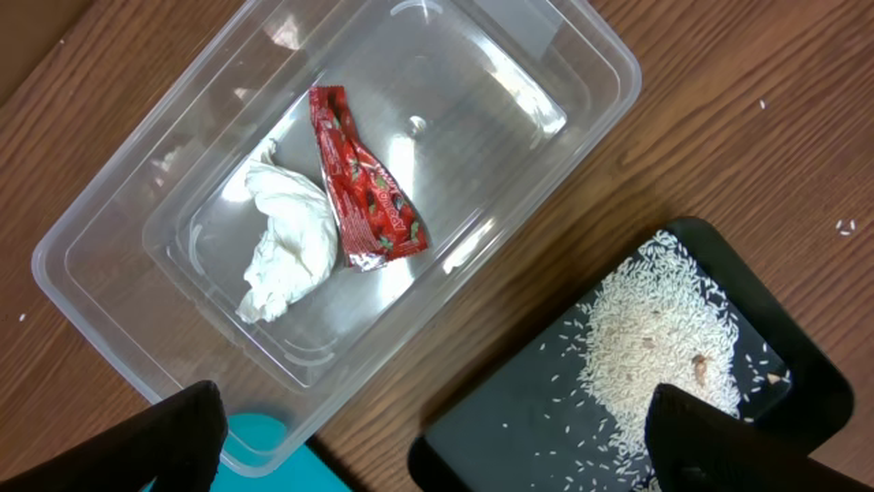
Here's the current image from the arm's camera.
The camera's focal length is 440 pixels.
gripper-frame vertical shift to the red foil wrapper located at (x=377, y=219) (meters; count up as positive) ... -0.04
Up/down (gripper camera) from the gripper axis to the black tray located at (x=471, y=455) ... down
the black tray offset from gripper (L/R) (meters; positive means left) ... -0.03
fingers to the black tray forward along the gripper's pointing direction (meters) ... 0.18
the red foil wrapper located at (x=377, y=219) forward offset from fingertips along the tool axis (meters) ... 0.22
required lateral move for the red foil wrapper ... left
